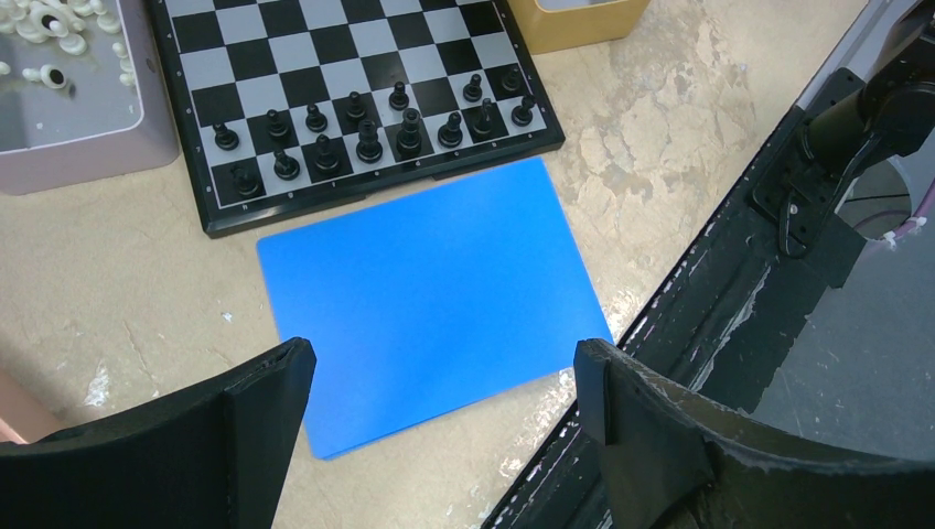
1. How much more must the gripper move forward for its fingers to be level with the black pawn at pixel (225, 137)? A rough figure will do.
The gripper's remaining advance to be level with the black pawn at pixel (225, 137) is 0.21 m.
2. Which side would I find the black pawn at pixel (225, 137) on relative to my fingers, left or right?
The black pawn at pixel (225, 137) lies to the gripper's left.
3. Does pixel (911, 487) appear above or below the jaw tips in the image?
In the image, pixel (911, 487) is below the jaw tips.
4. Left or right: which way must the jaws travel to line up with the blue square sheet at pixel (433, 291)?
In the photo, the blue square sheet at pixel (433, 291) is found to the left of the gripper.
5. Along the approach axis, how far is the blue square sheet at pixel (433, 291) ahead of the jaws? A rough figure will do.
In the gripper's forward direction, the gap from the tips to the blue square sheet at pixel (433, 291) measures 0.14 m.
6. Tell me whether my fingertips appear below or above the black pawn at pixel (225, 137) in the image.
The fingertips appear below the black pawn at pixel (225, 137) in the image.
